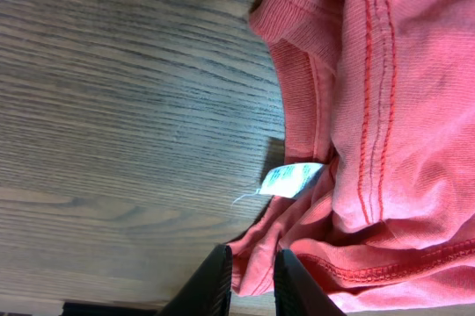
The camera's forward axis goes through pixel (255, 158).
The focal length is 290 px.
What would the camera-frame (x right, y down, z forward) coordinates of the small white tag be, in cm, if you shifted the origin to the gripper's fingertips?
(2.1, -2.3, 5.8)
